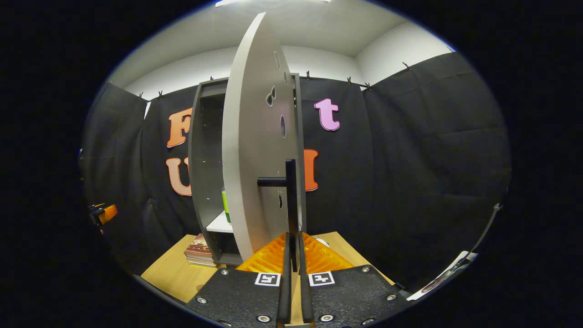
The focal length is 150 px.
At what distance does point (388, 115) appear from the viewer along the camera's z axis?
1.325 ft

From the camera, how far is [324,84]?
44.7 cm

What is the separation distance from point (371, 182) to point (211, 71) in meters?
1.162

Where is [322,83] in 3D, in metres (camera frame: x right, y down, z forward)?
(0.110, -0.351, 0.446)

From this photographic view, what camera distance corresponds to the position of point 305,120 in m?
0.431

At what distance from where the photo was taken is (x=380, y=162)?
1.484 feet

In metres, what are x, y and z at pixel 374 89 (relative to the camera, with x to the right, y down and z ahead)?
(0.331, -0.360, 0.447)

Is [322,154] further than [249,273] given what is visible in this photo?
Yes

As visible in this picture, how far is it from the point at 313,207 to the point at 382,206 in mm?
251

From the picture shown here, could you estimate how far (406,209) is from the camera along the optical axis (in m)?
0.333

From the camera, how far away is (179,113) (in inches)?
18.19

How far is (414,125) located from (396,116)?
8.5 cm

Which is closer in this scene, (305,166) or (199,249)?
(199,249)

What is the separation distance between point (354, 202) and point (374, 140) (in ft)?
0.879

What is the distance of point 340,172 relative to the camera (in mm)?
459

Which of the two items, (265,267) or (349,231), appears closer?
(265,267)

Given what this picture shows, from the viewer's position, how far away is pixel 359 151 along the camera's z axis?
469 mm

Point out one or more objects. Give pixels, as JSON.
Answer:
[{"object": "door", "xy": [252, 150]}, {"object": "bottle", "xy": [224, 202]}]
